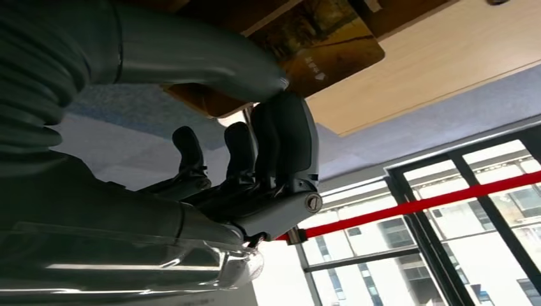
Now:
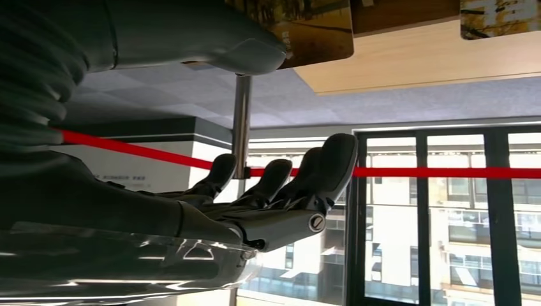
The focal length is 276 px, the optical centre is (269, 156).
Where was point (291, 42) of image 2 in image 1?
[317, 65]
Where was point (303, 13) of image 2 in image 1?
[317, 36]
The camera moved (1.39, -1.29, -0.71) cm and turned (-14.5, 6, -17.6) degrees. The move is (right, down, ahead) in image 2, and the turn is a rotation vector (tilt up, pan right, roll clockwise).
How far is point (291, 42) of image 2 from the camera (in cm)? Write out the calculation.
Same point in image 1: (317, 65)
Lens distortion: small
Corrected for the turn = (317, 65) rotated by (14.5, -6, 17.6) degrees = (331, 0)
Shift in y = 0 - 42 = -42 px
Pixels from centre = 0 - 156 = -156 px
Depth = (focal length * move down - pixels from centre * move ahead) / shift = (276 * (-1.29) - (-156) * (-0.71)) / (-42) = (-356.04 - 110.76) / (-42) = -466.8 / (-42) = 11.1 cm
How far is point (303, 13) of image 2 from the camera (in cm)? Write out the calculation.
Same point in image 1: (317, 36)
Lens distortion: small
Corrected for the turn = (317, 36) rotated by (14.5, -6, 17.6) degrees = (343, -35)
Shift in y = -35 - 13 = -48 px
Pixels from centre = -35 - 156 = -191 px
Depth = (focal length * move down - pixels from centre * move ahead) / shift = (276 * (-1.29) - (-191) * (-0.71)) / (-48) = (-356.04 - 135.61) / (-48) = -491.65 / (-48) = 10.2 cm
